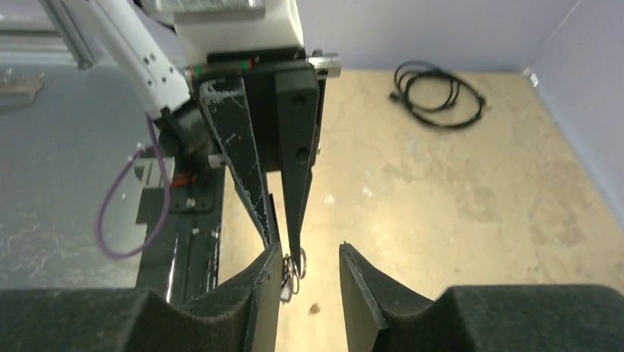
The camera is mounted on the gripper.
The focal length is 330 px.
The distance from the camera to point (562, 37) is 73.1 cm.
A string stretched from point (592, 176) to point (133, 53) would measure 83.6 cm.
In camera coordinates, point (133, 53) has a depth of 41.4 cm.
The range from the camera to point (296, 174) is 18.6 cm.
